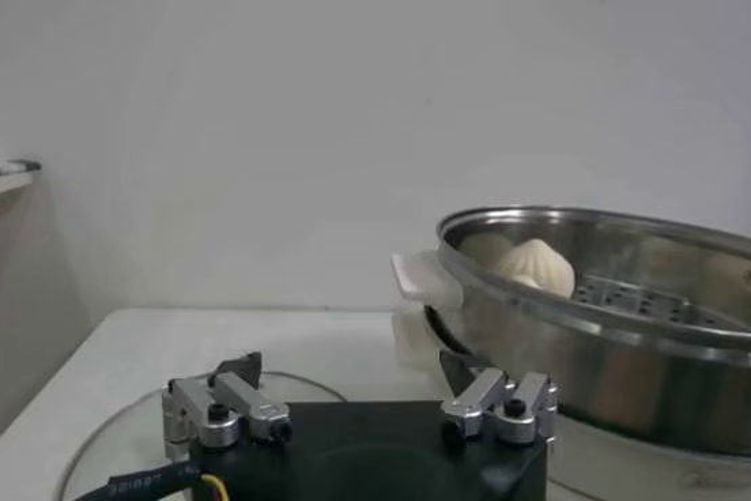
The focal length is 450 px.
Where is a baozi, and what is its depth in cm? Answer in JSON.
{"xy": [536, 266], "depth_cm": 42.6}
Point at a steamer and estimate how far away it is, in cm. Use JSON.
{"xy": [597, 319], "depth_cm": 24.6}
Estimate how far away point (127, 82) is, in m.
0.608
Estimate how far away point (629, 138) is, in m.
0.654
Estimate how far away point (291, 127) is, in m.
0.636
